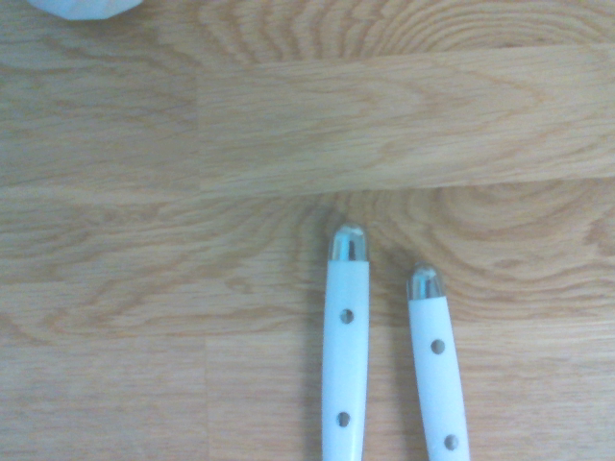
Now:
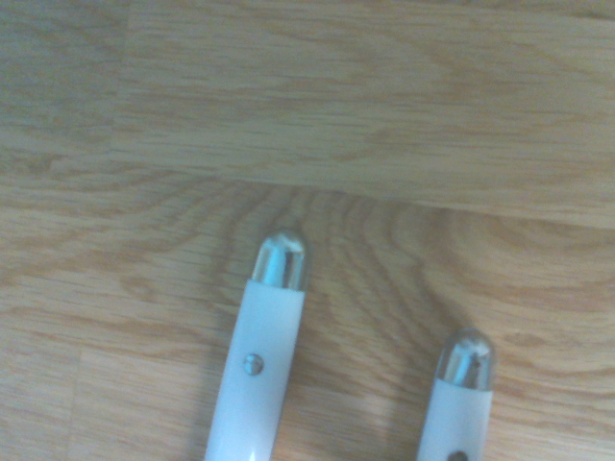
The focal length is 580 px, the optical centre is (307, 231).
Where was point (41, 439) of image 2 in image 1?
[189, 408]
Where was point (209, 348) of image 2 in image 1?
[296, 316]
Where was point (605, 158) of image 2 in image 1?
[534, 136]
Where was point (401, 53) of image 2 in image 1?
[389, 90]
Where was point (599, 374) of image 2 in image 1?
[559, 275]
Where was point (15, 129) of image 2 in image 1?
[125, 190]
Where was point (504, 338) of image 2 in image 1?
[494, 265]
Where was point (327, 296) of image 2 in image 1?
[372, 262]
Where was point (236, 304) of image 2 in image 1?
[311, 281]
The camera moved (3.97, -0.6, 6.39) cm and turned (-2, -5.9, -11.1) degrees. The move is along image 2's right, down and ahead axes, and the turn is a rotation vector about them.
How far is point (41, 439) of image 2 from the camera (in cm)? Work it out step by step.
Same point in image 1: (189, 408)
Lens distortion: small
Corrected for the turn = (189, 408) rotated by (2, 5.9, 11.1) degrees = (222, 364)
Shift in x = 222 − 41 = 181 px
Pixels from centre = 222 − 307 = -85 px
Depth = (focal length × move right − pixels from centre × move ahead) ÷ shift = (580 × 3.97 − (-85) × 6.39) ÷ 181 = (2302.6 − (-543.15)) ÷ 181 = 2845.75 ÷ 181 = 15.7 cm
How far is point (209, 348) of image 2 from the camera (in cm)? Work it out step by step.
Same point in image 1: (296, 316)
Lens distortion: small
Corrected for the turn = (296, 316) rotated by (2, 5.9, 11.1) degrees = (341, 298)
Shift in x = 341 − 209 = 132 px
Pixels from centre = 341 − 307 = 34 px
Depth = (focal length × move right − pixels from centre × move ahead) ÷ shift = (580 × 3.97 − 34 × 6.39) ÷ 132 = (2302.6 − 217.26) ÷ 132 = 2085.34 ÷ 132 = 15.8 cm
